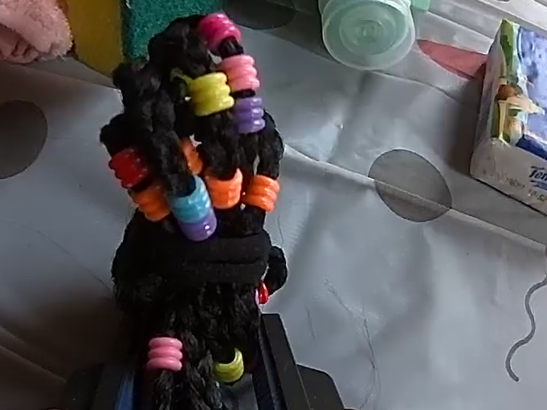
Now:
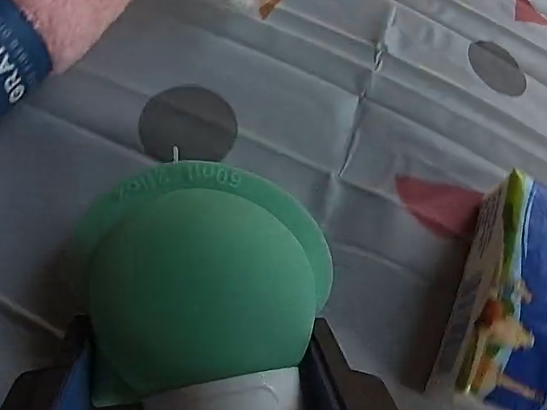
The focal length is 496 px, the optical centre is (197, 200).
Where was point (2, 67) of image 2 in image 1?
out of view
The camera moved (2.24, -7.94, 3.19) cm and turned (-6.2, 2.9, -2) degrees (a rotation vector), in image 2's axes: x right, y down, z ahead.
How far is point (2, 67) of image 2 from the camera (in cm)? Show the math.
Match in image 1: out of view, so can't triangulate
Depth by eye ~ 13.0 cm
